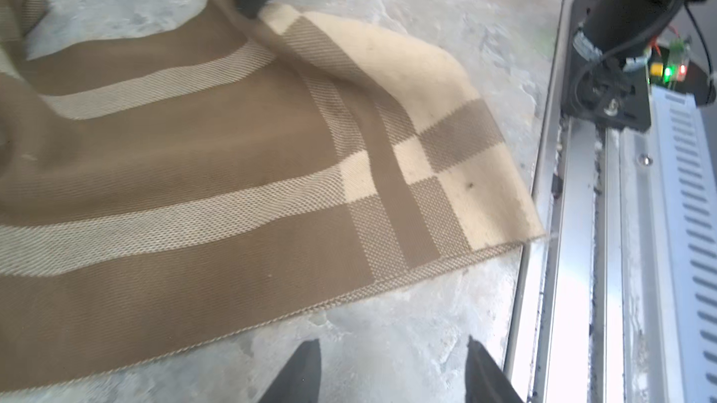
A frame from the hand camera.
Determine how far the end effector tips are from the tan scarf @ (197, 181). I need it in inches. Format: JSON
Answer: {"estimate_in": 6.8}
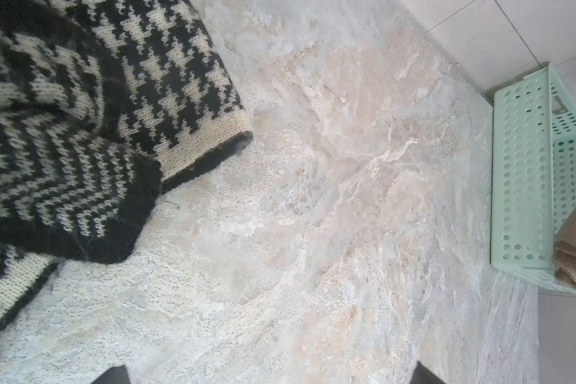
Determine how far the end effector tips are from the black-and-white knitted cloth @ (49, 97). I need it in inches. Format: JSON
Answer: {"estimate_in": 5.9}
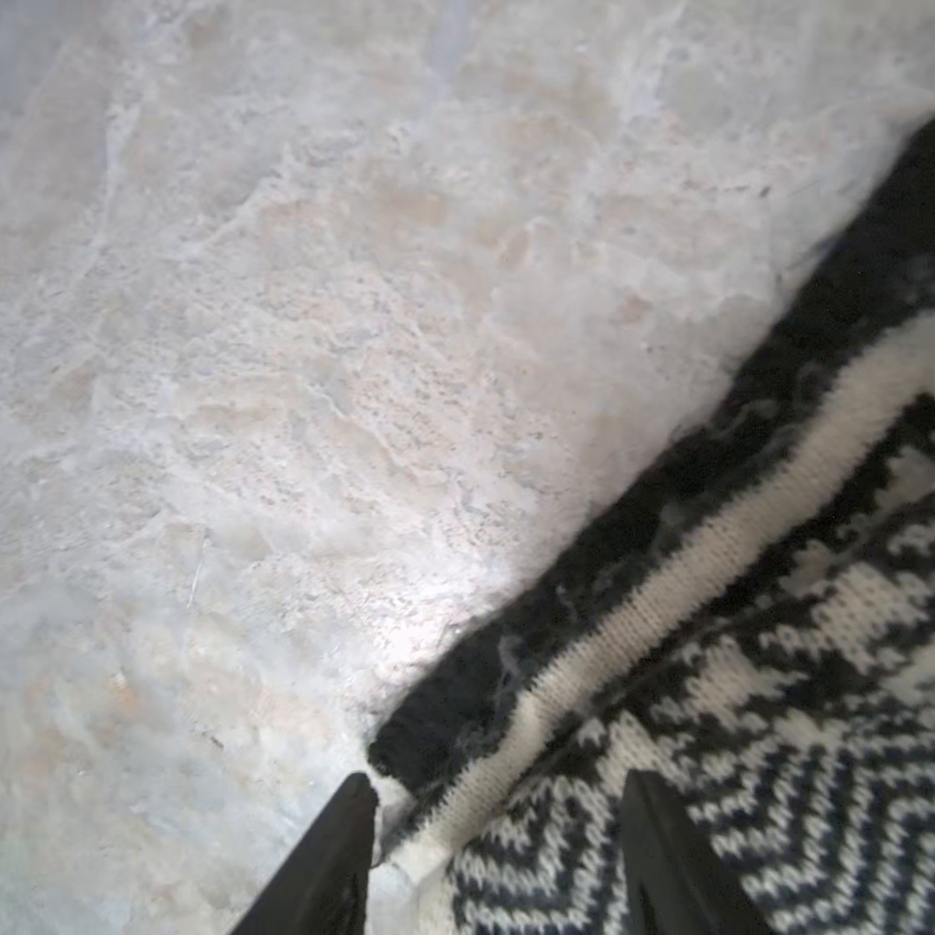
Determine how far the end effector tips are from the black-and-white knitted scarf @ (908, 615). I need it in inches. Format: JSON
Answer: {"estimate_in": 3.2}
